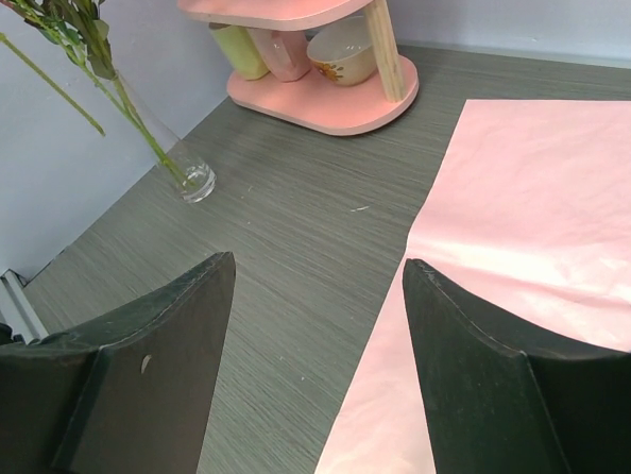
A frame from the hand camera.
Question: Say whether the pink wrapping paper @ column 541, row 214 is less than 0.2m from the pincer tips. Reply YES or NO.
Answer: NO

